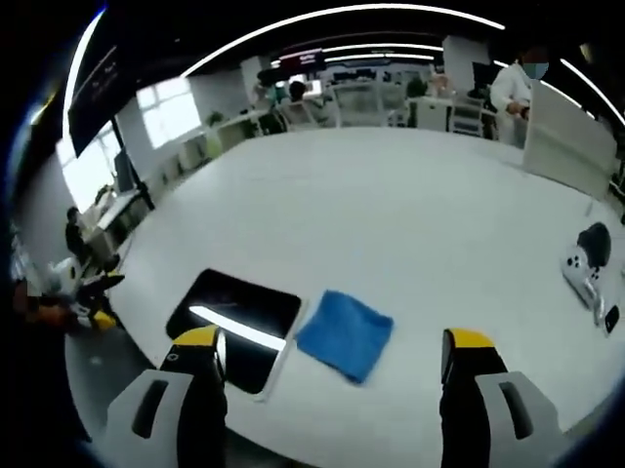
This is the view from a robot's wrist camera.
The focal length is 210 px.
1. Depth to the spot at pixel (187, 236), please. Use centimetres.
Roughly 47.2 cm.
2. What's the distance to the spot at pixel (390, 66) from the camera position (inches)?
Roughly 156.3 in.
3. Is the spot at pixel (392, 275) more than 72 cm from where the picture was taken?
Nope.
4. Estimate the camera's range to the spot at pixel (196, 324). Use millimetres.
Roughly 271 mm.
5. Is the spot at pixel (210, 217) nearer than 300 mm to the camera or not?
Nope.
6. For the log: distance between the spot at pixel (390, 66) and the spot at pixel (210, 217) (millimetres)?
Roughly 6189 mm.
